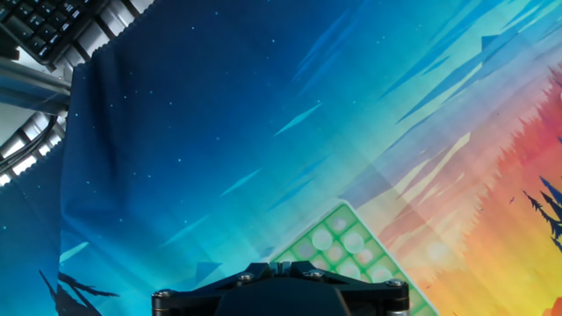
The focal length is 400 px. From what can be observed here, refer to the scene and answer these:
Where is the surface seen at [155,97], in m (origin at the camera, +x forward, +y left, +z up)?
(0.475, 0.154, 0.079)

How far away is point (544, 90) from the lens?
448 millimetres

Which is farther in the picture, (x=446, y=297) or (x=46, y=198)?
(x=46, y=198)

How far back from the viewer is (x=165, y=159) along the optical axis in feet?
1.553

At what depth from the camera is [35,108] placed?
0.399 m

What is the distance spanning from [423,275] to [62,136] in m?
0.454

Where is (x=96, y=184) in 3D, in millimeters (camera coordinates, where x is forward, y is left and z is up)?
(450, 213, -24)

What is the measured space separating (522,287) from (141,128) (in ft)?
1.554

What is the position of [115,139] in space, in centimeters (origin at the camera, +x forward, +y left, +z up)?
(47.3, 20.1, 2.9)

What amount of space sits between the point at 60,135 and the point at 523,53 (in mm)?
550

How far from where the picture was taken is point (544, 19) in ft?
1.473

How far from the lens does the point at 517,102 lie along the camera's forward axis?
1.476 ft

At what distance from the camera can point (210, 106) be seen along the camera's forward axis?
0.471 metres

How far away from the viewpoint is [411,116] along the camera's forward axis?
45.7 cm

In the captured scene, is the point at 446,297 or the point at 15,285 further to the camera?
the point at 15,285

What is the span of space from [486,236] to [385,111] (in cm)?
18.0

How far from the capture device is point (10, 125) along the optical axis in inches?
18.58

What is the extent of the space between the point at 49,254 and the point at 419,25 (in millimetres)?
513

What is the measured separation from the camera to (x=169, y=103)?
474 millimetres

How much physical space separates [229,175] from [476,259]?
29.7 centimetres
